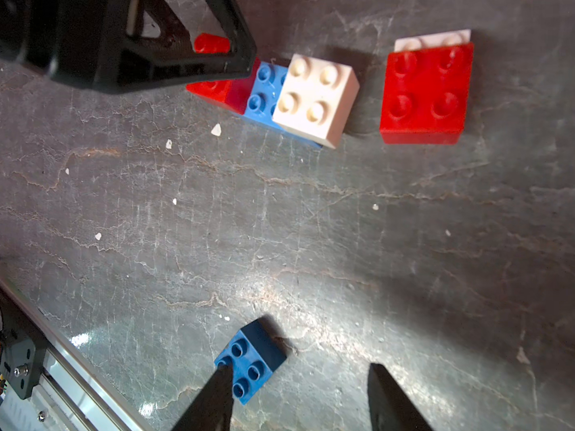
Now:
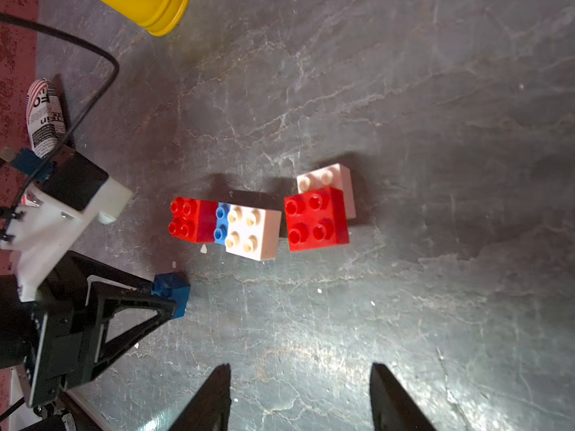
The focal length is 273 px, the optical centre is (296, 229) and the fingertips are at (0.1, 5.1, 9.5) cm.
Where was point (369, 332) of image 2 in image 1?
[433, 266]
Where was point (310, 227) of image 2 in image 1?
[425, 99]
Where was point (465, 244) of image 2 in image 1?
out of view
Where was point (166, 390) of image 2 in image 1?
[132, 294]
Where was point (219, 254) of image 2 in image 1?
[238, 140]
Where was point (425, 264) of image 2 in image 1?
[538, 195]
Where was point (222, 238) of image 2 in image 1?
[261, 109]
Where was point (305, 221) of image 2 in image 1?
[419, 87]
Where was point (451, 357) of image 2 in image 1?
[537, 311]
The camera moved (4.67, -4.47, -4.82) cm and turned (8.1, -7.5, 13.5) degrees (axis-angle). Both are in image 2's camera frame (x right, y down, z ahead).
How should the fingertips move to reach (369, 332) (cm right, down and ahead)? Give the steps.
In image 1: (433, 266)
Lens distortion: small
With the camera's turn undone = (433, 266) rotated by (-8.1, 7.5, -13.5) degrees = (495, 269)
Parallax in x = 495 − 369 = 126 px
Pixels from centre = 495 − 296 = 199 px
Depth = (focal length × move right − pixels from centre × move ahead) ÷ parallax = (273 × 4.67 − 199 × (-4.82)) ÷ 126 = (1274.91 − (-959.18)) ÷ 126 = 2234.09 ÷ 126 = 17.7 cm
Right of the camera ≈ 4.8 cm
Down from the camera ≈ 6.2 cm
From the fingertips = (right, down, depth) − fingertips = (4.8, 6.2, 17.7) − (0.1, 5.1, 9.5) = (4.7, 1.1, 8.2) cm
Between the fingers? no
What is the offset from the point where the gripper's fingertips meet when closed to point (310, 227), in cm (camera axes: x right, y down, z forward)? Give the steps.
In image 1: (425, 99)
Lens distortion: small
With the camera's turn undone = (425, 99) rotated by (-8.1, 7.5, -13.5) degrees = (431, 107)
Parallax in x = 431 − 310 = 121 px
Pixels from centre = 431 − 296 = 135 px
Depth = (focal length × move right − pixels from centre × move ahead) ÷ parallax = (273 × 4.67 − 135 × (-4.82)) ÷ 121 = (1274.91 − (-650.7)) ÷ 121 = 1925.61 ÷ 121 = 15.9 cm
Right of the camera = (x − centre x) × depth ÷ focal length = (310 − 296) × 15.9 ÷ 273 = 0.8 cm
Down from the camera = (y − centre y) × depth ÷ focal length = (227 − 229) × 15.9 ÷ 273 = -0.1 cm
From the fingertips = (right, down, depth) − fingertips = (0.8, -0.1, 15.9) − (0.1, 5.1, 9.5) = (0.7, -5.2, 6.4) cm
Between the fingers? no
